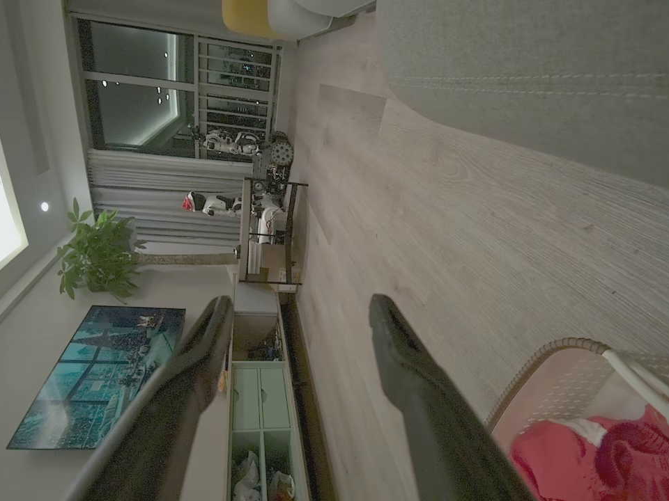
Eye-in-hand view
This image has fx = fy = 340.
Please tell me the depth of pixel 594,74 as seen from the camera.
That's 0.7 feet.
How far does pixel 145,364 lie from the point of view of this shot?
I'd estimate 7.1 feet.
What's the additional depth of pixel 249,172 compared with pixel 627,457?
11.6 feet.
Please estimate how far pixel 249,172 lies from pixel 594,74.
Somewhere around 12.8 feet.
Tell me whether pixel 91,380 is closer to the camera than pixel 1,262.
Yes
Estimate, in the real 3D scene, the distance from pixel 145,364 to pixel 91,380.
approx 1.0 feet
